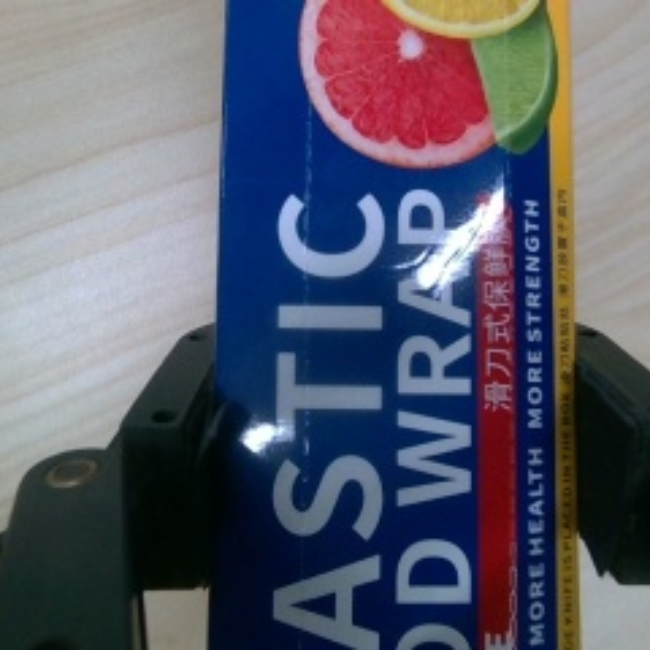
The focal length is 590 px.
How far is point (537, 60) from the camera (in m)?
0.091
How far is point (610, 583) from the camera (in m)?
0.195
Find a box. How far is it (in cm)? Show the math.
Pixel: (396, 545)
Edge pixels: (218, 325), (572, 325)
Size in pixels = 572 - 218 = 354 px
Physical size ~ 5.2 cm
Depth = focal length * physical size / size in pixels = 590 * 5.2 / 354 = 8.7 cm
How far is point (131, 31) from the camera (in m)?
0.163
